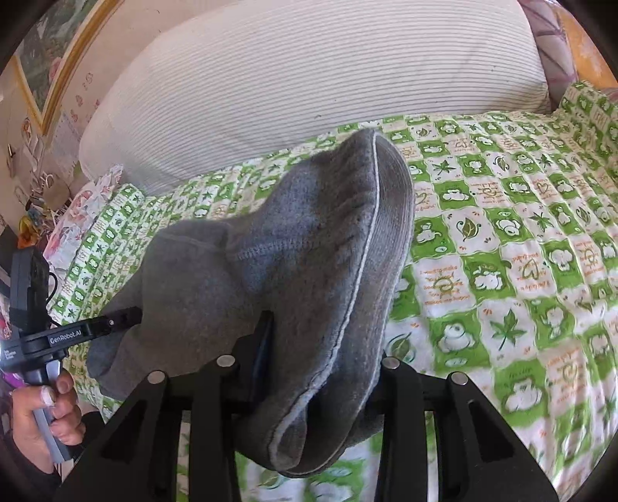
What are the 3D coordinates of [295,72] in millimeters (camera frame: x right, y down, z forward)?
(-21, -352, 355)

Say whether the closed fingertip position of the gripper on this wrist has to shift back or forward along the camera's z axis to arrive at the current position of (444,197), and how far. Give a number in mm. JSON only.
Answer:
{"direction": "forward", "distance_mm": 74}

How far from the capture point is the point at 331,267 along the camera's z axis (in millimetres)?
91

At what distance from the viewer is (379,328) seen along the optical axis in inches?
3.18

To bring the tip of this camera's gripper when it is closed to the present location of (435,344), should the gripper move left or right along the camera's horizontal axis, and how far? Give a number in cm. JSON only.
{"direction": "right", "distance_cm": 8.4}

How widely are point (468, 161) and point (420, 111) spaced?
223mm

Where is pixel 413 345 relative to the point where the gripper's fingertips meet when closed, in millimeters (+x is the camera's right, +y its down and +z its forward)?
(70, 22, 10)

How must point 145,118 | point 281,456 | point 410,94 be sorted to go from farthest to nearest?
1. point 145,118
2. point 410,94
3. point 281,456

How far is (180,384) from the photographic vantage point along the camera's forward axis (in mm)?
67

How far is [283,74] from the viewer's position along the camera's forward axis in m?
0.36

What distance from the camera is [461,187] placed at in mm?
203

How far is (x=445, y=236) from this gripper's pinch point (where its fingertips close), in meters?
0.14

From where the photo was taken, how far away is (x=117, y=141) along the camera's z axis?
47.2cm

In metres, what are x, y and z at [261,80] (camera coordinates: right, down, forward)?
(-0.088, -0.348, 0.372)

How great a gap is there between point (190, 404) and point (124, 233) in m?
0.66

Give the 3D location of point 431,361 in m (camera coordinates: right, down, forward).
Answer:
(0.080, 0.067, 0.127)

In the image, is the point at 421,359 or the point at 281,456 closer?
the point at 281,456

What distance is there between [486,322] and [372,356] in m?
0.11

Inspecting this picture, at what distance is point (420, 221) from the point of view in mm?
198

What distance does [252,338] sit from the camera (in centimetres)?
9.1

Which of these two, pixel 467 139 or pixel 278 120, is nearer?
pixel 467 139

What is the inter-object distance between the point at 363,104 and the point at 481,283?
0.40 metres

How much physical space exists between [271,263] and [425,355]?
11.3 cm

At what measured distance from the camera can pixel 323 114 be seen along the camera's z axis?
1.360 ft

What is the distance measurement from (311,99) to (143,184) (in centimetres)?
56.6

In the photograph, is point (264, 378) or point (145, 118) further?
point (145, 118)

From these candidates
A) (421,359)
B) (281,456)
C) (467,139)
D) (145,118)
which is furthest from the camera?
(145,118)
